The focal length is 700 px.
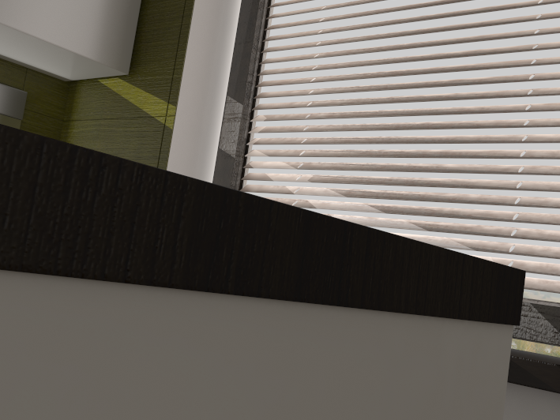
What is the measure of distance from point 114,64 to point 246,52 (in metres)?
0.40

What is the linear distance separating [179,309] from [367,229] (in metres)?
0.16

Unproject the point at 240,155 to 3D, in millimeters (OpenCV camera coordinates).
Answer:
(-116, -160, 2043)

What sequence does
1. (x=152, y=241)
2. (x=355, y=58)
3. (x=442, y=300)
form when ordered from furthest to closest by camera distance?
1. (x=355, y=58)
2. (x=442, y=300)
3. (x=152, y=241)

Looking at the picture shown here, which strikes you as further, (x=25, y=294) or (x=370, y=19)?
(x=370, y=19)

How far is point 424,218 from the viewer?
11.0 m

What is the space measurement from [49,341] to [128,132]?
6.19 feet

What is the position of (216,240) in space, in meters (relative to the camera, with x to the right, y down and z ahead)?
(-0.03, 0.02, 0.35)

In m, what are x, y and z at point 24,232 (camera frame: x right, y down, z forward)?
(-0.10, 0.01, 0.27)

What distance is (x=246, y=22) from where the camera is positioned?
2099 mm

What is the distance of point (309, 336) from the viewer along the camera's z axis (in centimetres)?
42

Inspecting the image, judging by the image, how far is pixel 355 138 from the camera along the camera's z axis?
72.5 inches

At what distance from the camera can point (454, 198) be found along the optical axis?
5.34ft

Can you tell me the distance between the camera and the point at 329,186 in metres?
10.7

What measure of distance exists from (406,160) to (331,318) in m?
10.7

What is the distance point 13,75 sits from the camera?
2.20 metres

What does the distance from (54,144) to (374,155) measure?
60.7 inches

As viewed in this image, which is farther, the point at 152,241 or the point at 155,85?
the point at 155,85

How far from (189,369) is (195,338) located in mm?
16

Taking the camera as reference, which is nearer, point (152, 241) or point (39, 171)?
point (39, 171)

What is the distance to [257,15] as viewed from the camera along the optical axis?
2076 millimetres

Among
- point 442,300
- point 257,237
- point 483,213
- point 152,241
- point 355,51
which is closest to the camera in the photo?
point 152,241

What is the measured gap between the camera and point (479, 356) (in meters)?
0.62
